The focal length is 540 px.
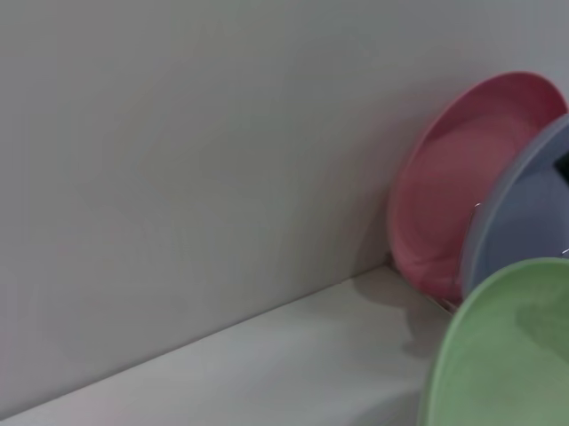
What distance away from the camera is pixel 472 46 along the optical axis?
0.45 meters

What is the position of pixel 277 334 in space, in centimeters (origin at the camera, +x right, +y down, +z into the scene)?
(-0.1, 10.3, 46.7)

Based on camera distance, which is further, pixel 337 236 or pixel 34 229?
pixel 337 236

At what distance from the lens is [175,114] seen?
0.35m

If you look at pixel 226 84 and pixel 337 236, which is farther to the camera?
pixel 337 236

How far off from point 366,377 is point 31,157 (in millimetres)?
282

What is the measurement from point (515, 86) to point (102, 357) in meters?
0.39

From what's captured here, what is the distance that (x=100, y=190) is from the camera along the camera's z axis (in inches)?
13.88

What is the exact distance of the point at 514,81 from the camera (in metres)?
0.42

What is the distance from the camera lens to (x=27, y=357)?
39.3cm

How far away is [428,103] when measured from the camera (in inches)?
18.01

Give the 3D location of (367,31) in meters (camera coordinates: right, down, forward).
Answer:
(0.063, -0.131, 0.388)

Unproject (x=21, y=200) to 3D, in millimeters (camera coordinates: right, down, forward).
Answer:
(-156, -9, 332)

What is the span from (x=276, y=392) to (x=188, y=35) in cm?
26.4

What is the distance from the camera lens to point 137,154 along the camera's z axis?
352mm

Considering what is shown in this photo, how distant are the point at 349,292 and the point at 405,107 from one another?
6.97 inches

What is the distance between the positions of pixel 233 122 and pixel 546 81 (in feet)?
0.82

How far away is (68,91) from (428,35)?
267 mm

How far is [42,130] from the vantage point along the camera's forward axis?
1.039 feet

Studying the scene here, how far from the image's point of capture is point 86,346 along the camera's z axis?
0.41 metres
